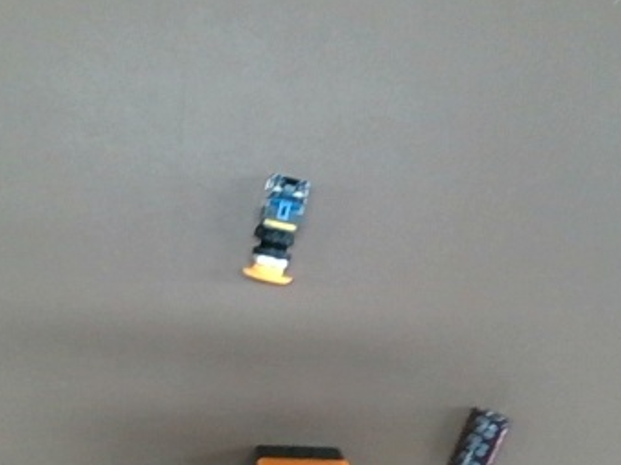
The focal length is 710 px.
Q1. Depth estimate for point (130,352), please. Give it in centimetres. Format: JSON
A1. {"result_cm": 55.9}

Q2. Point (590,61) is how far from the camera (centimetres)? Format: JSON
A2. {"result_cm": 59.2}

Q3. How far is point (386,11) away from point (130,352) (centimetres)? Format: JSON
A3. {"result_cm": 33.4}

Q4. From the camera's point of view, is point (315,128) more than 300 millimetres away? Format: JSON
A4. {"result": true}

